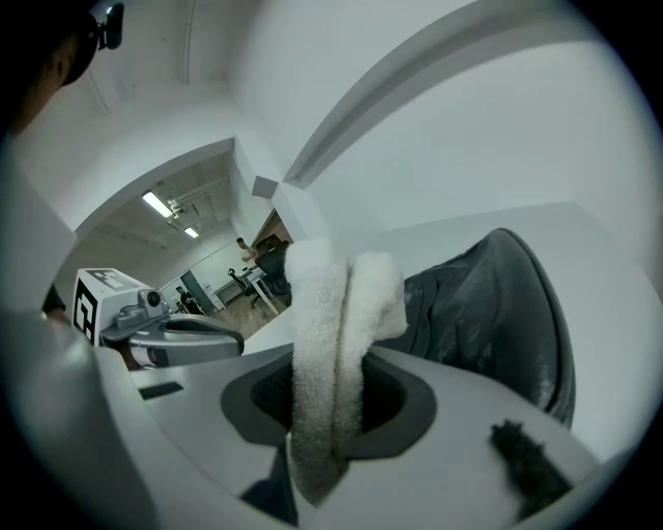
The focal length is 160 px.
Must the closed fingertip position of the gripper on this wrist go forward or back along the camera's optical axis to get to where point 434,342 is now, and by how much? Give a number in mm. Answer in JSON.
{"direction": "forward", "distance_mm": 29}

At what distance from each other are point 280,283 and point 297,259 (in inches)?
83.27

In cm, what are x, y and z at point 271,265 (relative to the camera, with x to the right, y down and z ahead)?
(-80.2, 0.5, 195.0)

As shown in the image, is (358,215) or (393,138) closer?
(393,138)

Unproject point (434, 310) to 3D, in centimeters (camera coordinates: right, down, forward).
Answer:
(12.8, 5.7, 17.4)

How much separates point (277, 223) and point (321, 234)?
139.4cm

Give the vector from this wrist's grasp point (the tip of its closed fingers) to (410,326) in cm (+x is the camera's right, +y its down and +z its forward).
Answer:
(11.8, 3.6, 9.7)

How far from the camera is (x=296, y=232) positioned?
4.959 feet

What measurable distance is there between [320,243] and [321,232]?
4.519 feet

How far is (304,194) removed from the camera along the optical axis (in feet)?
4.456

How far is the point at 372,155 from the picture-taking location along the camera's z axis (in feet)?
2.476

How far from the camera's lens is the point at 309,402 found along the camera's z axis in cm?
6.5

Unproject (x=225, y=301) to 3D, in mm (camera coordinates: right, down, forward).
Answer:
(-3778, 1279, 4744)

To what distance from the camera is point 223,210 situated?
14.161 feet

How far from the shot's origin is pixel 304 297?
0.079 metres

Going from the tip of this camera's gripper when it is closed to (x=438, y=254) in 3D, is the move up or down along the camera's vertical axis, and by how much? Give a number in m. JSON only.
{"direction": "up", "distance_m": 0.088}

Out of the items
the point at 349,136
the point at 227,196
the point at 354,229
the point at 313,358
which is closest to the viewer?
the point at 313,358

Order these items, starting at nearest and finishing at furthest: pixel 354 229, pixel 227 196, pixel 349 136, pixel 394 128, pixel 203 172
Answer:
pixel 394 128, pixel 349 136, pixel 354 229, pixel 203 172, pixel 227 196

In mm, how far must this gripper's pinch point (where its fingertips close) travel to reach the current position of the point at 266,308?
3236

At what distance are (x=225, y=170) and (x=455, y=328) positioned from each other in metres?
4.100

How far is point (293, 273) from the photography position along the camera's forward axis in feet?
0.295

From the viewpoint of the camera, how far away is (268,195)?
146.3 centimetres

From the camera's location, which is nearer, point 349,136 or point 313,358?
point 313,358

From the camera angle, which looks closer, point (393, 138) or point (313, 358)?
point (313, 358)

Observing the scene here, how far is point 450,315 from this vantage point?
137 millimetres

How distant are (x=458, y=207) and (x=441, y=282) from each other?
638mm

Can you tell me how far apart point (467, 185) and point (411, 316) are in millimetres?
688
